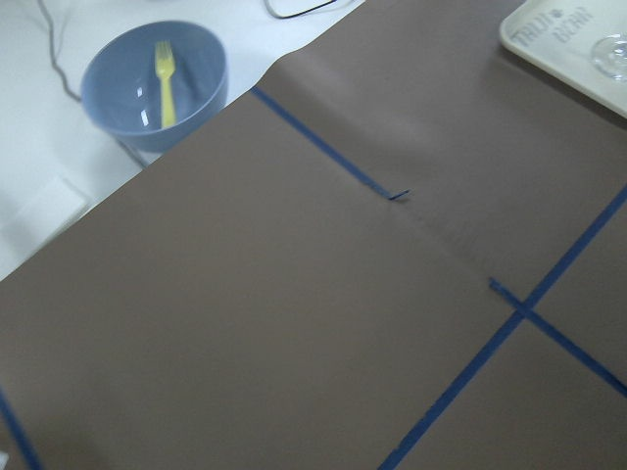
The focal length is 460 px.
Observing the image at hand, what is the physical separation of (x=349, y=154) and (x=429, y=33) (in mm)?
205

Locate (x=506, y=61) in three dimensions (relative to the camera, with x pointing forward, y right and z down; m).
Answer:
(0.541, 0.228, -0.210)

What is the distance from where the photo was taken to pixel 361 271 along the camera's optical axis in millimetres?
442

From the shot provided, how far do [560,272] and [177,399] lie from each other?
1.213ft

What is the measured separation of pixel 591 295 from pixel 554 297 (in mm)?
33

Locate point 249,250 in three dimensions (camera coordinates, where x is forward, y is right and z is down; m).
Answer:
(0.462, -0.066, 0.013)

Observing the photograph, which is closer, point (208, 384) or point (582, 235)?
point (208, 384)

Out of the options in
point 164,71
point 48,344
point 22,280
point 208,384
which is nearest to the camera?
point 208,384

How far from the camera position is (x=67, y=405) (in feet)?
1.350

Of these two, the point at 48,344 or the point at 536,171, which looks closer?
the point at 48,344

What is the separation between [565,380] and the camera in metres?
0.384

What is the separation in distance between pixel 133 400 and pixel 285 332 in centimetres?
14.8

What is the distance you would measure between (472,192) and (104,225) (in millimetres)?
391

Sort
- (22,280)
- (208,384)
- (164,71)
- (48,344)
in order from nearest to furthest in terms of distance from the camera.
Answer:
(208,384) → (48,344) → (22,280) → (164,71)

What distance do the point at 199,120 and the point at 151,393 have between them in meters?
0.316

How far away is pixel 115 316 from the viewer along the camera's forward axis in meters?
0.444

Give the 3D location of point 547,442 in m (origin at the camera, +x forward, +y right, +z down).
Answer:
(0.366, 0.188, 0.165)

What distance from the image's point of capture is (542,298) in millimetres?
417

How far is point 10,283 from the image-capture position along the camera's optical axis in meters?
0.472

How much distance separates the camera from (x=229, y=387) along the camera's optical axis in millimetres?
406

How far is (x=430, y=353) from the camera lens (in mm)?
403

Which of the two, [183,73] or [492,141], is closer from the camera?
[492,141]

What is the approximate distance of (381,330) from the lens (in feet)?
1.364
